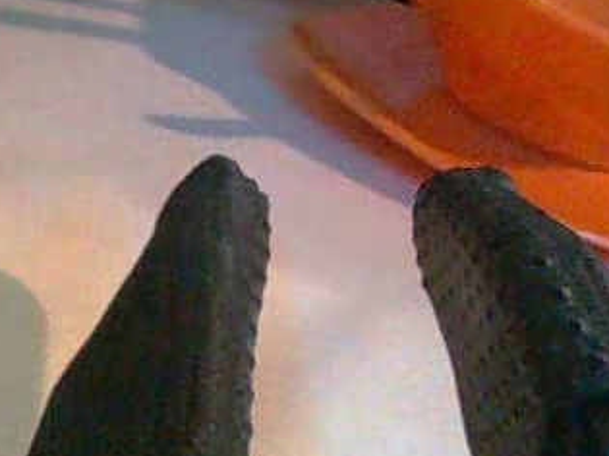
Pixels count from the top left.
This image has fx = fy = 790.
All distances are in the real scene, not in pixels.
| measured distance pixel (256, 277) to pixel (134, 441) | 2.9 cm |
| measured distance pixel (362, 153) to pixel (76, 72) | 10.1 cm |
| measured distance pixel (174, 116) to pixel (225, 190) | 16.3 cm |
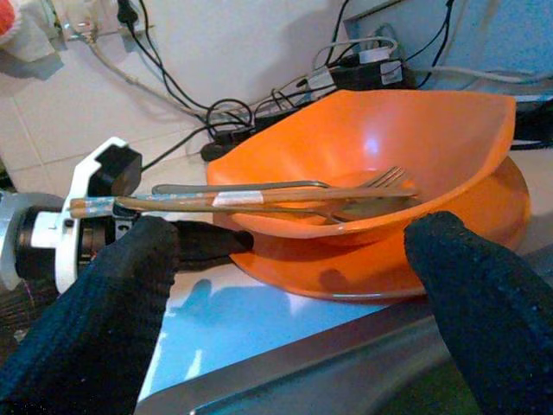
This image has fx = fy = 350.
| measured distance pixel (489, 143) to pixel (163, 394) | 20.9 cm |
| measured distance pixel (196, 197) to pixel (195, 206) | 0.7 cm |
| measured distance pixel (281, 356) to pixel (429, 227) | 11.1 cm |
